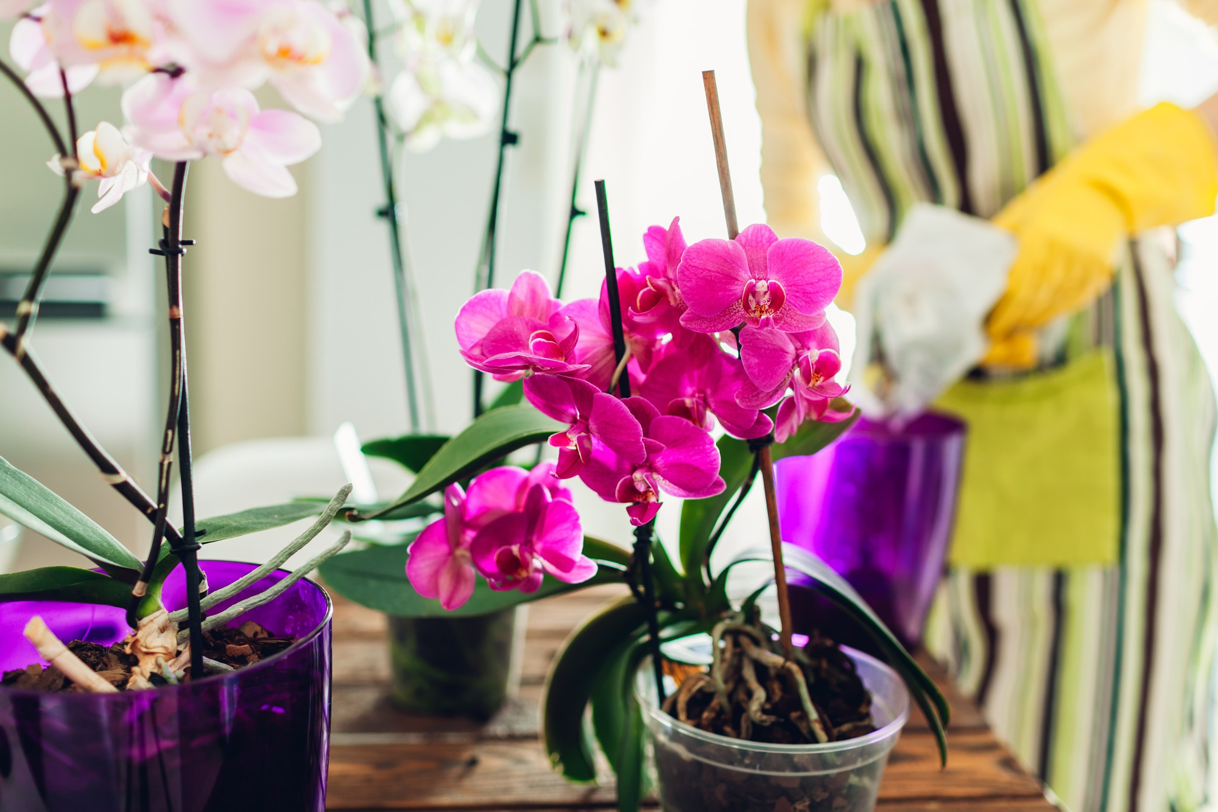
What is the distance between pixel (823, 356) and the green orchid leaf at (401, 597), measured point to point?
9.8 in

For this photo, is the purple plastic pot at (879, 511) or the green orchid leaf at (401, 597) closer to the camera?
the green orchid leaf

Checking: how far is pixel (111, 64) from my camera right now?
14.1 in

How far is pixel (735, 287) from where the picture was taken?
16.8 in

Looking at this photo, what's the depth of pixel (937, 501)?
29.9 in

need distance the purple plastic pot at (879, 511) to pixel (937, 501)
1.5 in

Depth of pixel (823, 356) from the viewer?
17.2 in

